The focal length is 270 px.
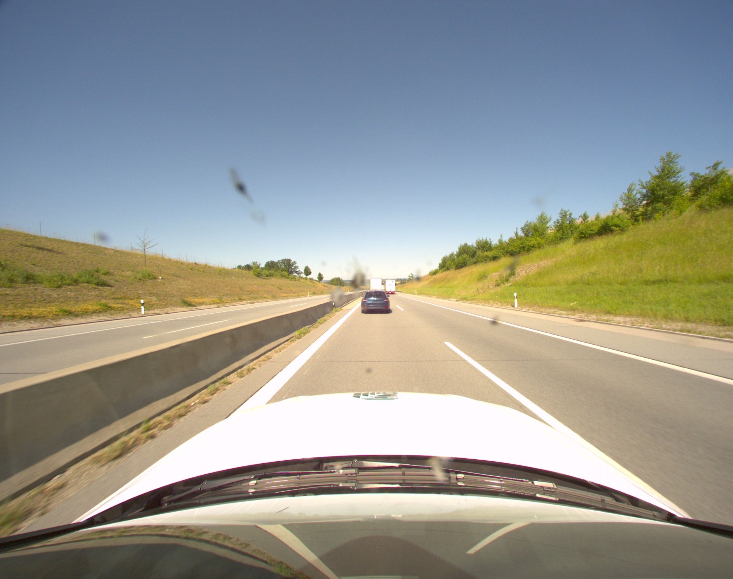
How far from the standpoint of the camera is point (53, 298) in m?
17.5

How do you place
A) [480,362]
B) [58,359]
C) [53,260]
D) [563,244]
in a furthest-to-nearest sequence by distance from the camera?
[563,244] → [53,260] → [58,359] → [480,362]

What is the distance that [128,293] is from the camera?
2283 centimetres

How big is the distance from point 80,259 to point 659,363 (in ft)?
129

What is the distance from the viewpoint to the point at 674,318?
33.9ft

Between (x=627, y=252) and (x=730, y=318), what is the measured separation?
12.5 m

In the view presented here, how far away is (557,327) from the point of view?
1052 centimetres

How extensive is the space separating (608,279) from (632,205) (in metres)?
13.8

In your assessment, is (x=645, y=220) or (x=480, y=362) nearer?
(x=480, y=362)

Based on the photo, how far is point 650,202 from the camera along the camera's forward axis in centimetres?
2305

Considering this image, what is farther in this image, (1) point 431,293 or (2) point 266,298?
(1) point 431,293

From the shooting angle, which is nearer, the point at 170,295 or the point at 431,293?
the point at 170,295

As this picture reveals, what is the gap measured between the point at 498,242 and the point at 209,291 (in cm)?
4816

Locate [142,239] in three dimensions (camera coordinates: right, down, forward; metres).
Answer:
(-25.94, -5.38, 31.00)

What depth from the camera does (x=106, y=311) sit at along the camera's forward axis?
18910 mm

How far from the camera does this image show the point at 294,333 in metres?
8.92

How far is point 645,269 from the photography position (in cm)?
1512

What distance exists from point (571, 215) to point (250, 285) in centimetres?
5165

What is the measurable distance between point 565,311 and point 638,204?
18139 mm

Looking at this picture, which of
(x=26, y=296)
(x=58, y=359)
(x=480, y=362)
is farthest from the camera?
(x=26, y=296)

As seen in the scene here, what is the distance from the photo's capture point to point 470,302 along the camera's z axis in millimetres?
28364

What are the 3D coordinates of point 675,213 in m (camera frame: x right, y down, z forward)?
(22.17, -5.36, 20.03)

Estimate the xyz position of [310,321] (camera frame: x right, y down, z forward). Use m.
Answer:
(-2.61, 1.40, 11.81)
